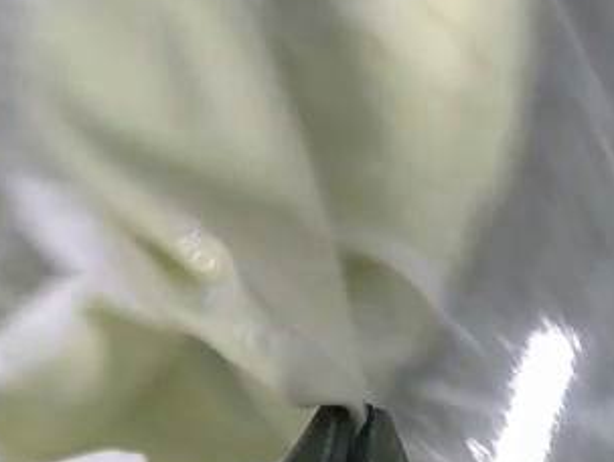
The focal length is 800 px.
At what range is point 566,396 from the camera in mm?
227

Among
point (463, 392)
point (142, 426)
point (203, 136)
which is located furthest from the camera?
point (463, 392)

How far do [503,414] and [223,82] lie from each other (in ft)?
0.416

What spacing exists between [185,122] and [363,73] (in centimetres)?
6.9

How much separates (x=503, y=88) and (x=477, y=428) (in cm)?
9.9

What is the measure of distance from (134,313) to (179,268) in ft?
0.093

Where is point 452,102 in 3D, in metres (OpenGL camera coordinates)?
(0.040, 0.035, -0.221)

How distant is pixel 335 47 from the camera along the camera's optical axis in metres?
0.227

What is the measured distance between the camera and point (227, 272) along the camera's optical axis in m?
0.167

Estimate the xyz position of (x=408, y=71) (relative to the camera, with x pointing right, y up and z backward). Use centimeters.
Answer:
(2.8, 4.3, -22.2)

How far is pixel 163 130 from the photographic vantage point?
17.5 cm

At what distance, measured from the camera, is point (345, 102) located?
0.226 meters

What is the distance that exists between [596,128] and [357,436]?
140 millimetres

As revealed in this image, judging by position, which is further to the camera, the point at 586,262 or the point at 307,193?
the point at 586,262

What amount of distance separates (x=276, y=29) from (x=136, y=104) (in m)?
0.066

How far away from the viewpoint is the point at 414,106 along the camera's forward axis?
0.732 feet

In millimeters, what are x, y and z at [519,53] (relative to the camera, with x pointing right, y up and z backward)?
(59, 49, -220)

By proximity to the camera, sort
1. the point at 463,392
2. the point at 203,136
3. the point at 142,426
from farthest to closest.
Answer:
1. the point at 463,392
2. the point at 142,426
3. the point at 203,136

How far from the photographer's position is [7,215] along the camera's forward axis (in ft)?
0.805

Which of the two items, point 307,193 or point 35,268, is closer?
point 307,193

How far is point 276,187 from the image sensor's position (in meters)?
0.173

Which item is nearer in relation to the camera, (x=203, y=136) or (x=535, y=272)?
(x=203, y=136)

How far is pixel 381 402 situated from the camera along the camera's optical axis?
23.5 cm
